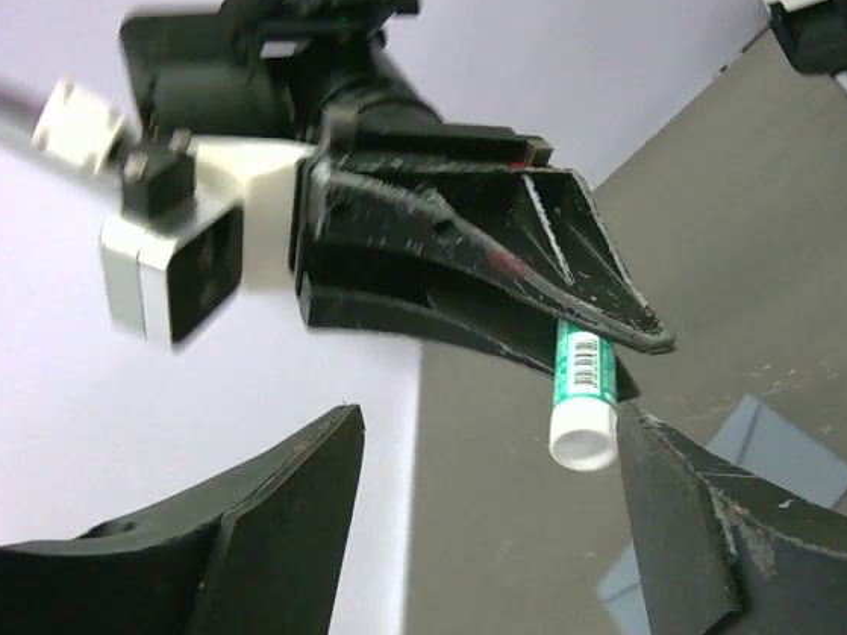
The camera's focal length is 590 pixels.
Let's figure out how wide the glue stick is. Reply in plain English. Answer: Width-wise, the glue stick comes in at 2 cm.
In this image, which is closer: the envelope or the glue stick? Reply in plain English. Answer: Between the envelope and the glue stick, the lens is nearest to the glue stick.
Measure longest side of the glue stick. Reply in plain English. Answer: The length of the glue stick is about 5 cm.
